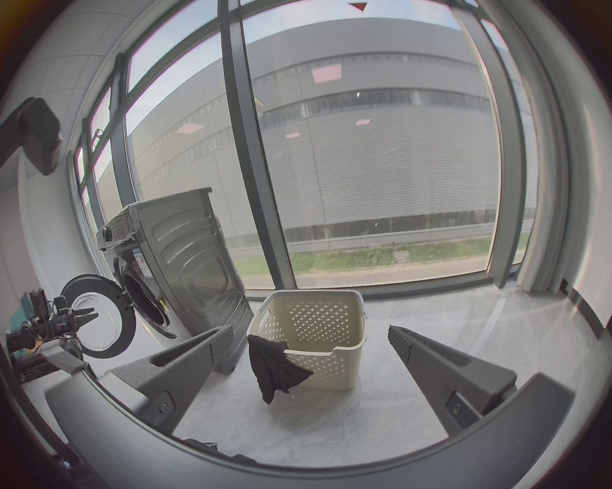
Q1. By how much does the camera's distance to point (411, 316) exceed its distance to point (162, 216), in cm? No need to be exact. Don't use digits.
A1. thirty-three centimetres

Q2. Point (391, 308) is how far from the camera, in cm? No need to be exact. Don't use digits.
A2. eighty-eight centimetres

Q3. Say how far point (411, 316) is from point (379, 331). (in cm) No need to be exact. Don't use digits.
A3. twenty-one centimetres

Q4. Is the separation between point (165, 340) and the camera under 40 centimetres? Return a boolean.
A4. false

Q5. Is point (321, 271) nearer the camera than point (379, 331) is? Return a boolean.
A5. false

